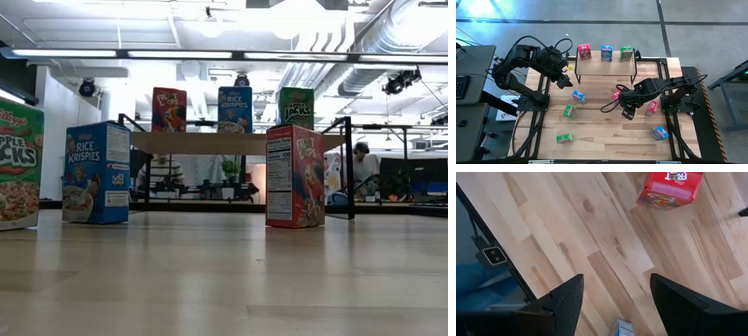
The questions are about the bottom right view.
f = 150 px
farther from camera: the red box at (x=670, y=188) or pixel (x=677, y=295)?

red box at (x=670, y=188)

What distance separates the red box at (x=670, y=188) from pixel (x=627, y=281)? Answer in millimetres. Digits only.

233

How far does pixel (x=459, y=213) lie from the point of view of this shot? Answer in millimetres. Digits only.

380

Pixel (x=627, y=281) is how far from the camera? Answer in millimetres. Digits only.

369

